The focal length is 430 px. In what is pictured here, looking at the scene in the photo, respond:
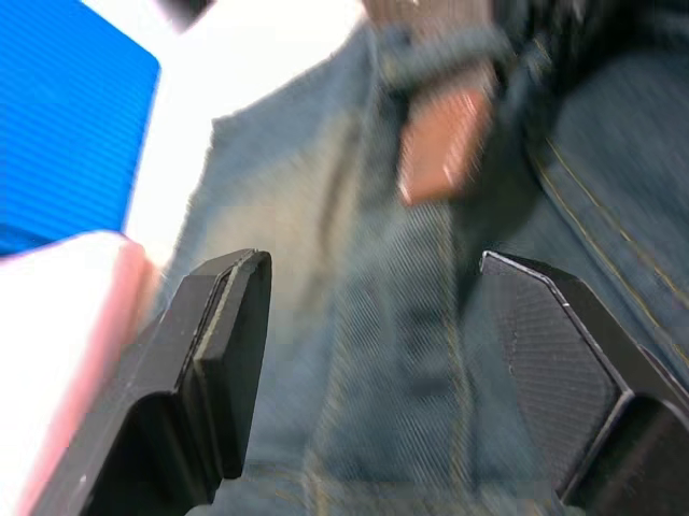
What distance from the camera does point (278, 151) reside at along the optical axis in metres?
0.273

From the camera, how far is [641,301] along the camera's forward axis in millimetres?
101

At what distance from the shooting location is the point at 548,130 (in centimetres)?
13.7

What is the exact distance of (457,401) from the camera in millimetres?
105

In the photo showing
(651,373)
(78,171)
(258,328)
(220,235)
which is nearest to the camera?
(651,373)

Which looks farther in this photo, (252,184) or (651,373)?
(252,184)

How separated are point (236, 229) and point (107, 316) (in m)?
0.108

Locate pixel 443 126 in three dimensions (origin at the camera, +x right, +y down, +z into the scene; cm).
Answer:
(3.0, -3.9, 12.5)

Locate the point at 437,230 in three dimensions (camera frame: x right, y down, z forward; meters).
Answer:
(0.026, -0.007, 0.118)

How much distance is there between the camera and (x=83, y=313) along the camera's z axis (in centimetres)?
28.0

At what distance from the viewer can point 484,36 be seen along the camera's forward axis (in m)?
0.124

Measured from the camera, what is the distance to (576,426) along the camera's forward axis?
65mm

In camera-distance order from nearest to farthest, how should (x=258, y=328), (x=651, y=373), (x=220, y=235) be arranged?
1. (x=651, y=373)
2. (x=258, y=328)
3. (x=220, y=235)

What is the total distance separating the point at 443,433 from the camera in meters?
0.102

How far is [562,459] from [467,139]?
83mm

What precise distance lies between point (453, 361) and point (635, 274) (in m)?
0.050

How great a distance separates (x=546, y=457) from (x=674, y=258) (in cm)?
6.4

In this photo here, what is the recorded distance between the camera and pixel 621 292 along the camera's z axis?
0.347 feet

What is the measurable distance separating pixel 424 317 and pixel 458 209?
32 millimetres

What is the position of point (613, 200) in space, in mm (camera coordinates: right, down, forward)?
(75, -16, 117)

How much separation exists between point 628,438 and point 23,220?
42.9 cm

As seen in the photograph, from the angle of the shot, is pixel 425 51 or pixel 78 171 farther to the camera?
pixel 78 171

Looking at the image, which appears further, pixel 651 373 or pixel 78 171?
pixel 78 171
